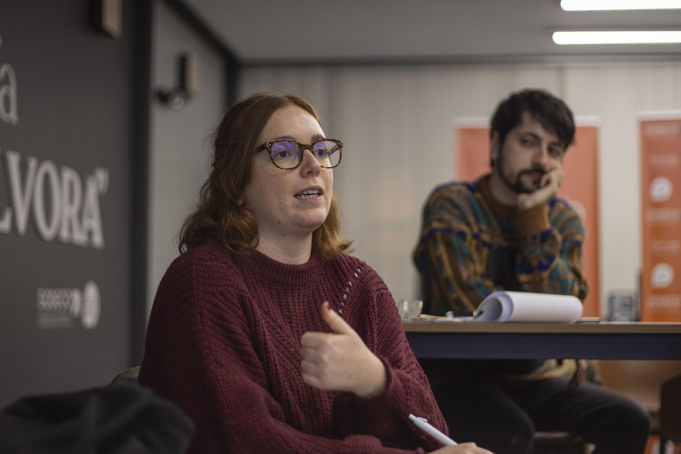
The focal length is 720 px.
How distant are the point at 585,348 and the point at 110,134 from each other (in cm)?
325

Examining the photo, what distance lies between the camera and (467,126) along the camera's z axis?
5.96 meters

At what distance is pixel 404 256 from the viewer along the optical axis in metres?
6.24

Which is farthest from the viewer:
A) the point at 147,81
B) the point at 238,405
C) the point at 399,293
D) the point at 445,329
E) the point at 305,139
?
the point at 399,293

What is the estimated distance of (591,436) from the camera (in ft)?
7.56

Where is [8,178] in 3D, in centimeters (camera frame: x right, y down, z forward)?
(-145, -21, 317)

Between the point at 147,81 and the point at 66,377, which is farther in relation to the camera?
the point at 147,81

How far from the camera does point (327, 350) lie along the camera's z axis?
1.06 m

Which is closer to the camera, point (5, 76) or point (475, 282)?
point (475, 282)

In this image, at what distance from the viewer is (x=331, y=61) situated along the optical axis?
6.44 metres

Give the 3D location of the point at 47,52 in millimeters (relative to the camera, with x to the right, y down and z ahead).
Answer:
(-1450, -864, 3576)

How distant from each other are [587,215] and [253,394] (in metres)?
5.20

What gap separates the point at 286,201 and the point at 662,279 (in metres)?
4.88

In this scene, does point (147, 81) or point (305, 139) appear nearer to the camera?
point (305, 139)

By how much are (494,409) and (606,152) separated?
4.48m

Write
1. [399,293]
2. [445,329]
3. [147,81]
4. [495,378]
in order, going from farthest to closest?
[399,293] → [147,81] → [495,378] → [445,329]

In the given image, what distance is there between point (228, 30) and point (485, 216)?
12.8ft

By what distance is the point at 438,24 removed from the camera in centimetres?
561

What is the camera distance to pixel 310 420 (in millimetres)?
1285

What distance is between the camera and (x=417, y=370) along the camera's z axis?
56.5 inches

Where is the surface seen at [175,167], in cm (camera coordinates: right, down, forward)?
(-120, -43, 525)

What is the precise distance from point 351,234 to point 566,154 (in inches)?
75.4

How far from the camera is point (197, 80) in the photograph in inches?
219
